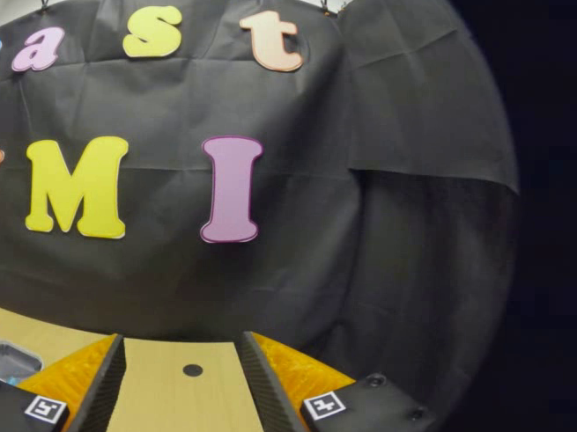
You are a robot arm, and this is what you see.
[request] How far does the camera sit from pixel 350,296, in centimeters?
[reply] 86.1 cm
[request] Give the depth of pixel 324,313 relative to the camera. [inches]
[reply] 33.6 in
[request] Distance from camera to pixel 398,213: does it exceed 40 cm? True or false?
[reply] true
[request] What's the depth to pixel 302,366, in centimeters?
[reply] 10.6 cm
